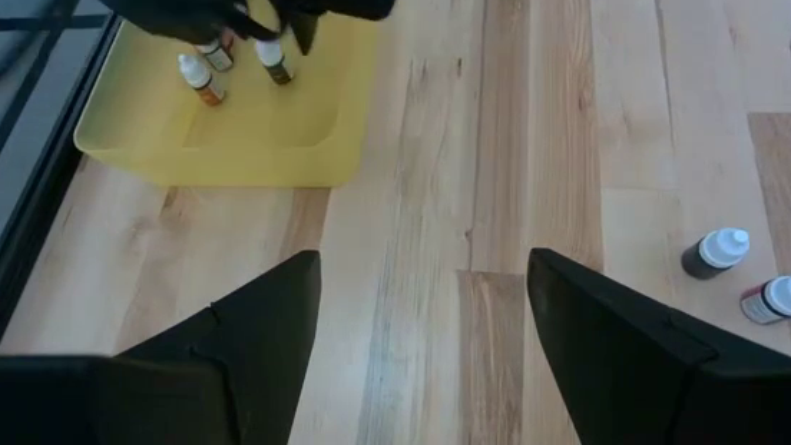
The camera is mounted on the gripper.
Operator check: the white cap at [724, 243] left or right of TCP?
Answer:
Right
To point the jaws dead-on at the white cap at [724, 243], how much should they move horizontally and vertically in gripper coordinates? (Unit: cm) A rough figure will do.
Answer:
15 centimeters to the right; 4 centimeters down
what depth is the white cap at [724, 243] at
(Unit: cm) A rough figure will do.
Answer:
About 22 centimeters
